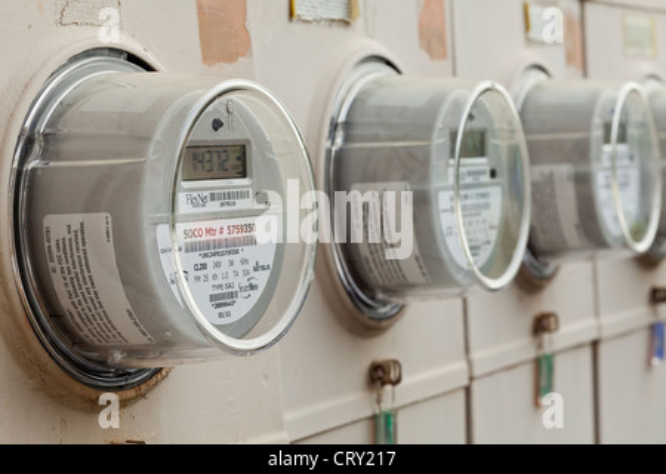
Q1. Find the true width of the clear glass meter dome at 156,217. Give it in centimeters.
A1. Roughly 17.4 cm

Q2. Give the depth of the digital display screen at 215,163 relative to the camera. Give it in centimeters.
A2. Roughly 109.4 cm

